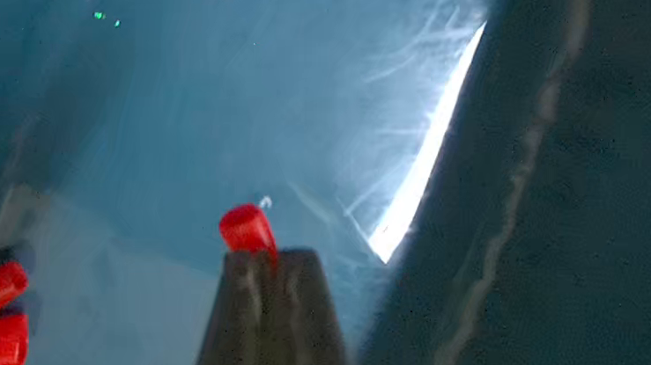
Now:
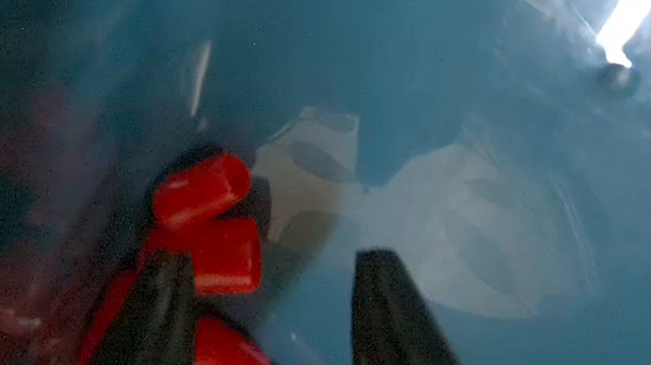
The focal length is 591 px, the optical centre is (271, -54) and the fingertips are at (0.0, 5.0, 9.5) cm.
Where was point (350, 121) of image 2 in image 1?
[104, 230]
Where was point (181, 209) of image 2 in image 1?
out of view
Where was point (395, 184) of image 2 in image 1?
[132, 284]
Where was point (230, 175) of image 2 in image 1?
[13, 276]
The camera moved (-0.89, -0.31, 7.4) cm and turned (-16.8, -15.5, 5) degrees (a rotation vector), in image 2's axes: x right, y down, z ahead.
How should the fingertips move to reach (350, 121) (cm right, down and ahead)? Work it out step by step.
Same point in image 1: (104, 230)
Lens distortion: small, but non-square pixels can throw off triangulation
Estimated depth: about 10.5 cm
Right of the camera: about 1.4 cm
Down from the camera: about 2.9 cm
Offset = (right, down, depth) - fingertips = (1.4, 2.9, 10.5) - (0.0, 5.0, 9.5) = (1.4, -2.1, 1.0) cm
Is that point where the fingertips would close? no
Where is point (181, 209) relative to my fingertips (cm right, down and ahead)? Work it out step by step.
Same point in image 1: out of view, so can't triangulate
Estimated depth: about 10.9 cm
Right of the camera: about -1.7 cm
Down from the camera: about 4.6 cm
Offset = (right, down, depth) - fingertips = (-1.7, 4.6, 10.9) - (0.0, 5.0, 9.5) = (-1.7, -0.4, 1.4) cm
Is that point where the fingertips would close? maybe
